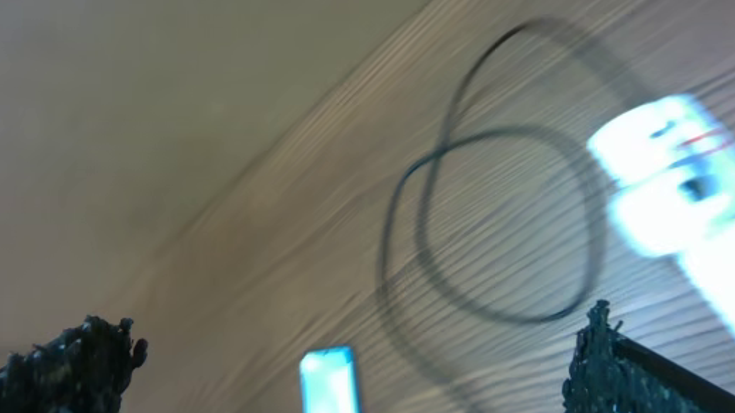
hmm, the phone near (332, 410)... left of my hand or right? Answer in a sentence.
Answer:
In this image, the phone near (332, 410) sits on the gripper's left.
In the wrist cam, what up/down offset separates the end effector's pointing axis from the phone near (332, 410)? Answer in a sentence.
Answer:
In the gripper's frame, the phone near (332, 410) sits relative to its pointing line, up or down, at 35.6 centimeters down.
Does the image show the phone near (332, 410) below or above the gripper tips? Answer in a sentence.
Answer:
In the image, the phone near (332, 410) is below the gripper tips.
